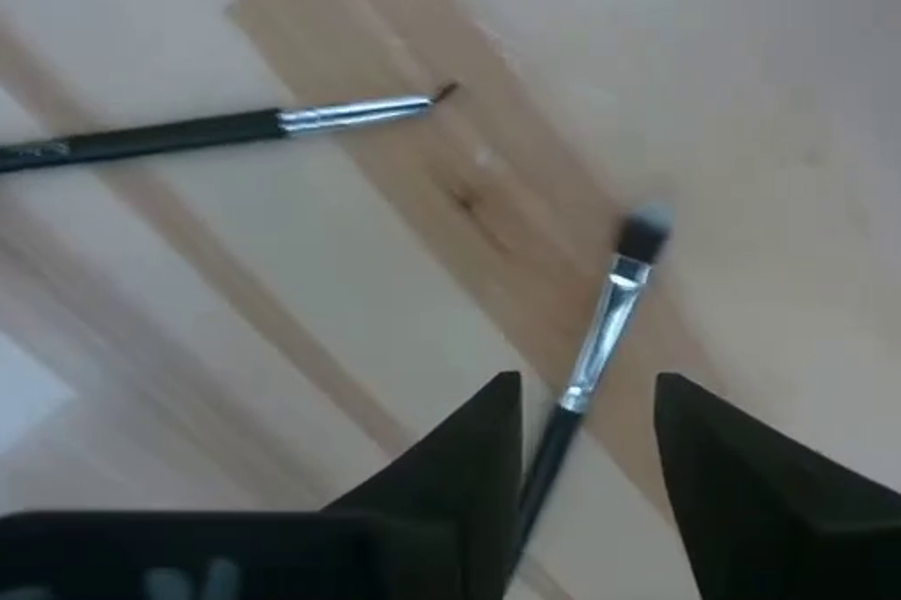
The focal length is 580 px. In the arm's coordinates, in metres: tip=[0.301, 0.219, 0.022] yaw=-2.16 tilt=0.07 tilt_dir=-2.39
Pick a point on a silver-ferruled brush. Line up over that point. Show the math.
Silver-ferruled brush: pixel (608, 319)
Where the gripper would land: (571, 328)
Gap right in the picture ≈ 0.009 m
Gap up in the picture ≈ 0.003 m
Picture right, in the arm's axes = (cos(yaw), sin(yaw)) = (cos(-2.16), sin(-2.16)) = (-0.556, -0.831)
Picture up, in the arm's axes = (-sin(yaw), cos(yaw)) = (0.831, -0.556)
Move = gap right · picture right + gap up · picture up = 0.009 · (-0.556, -0.831) + 0.003 · (0.831, -0.556) = (-0.003, -0.009) m
Goal = tip + move = (0.301, 0.219) + (-0.003, -0.009) = (0.298, 0.210) m
Distance to move = √((-0.003)² + (-0.009)²) = 0.009 m
Already lined up (within 0.02 m)? 0.009 < 0.02, so yes
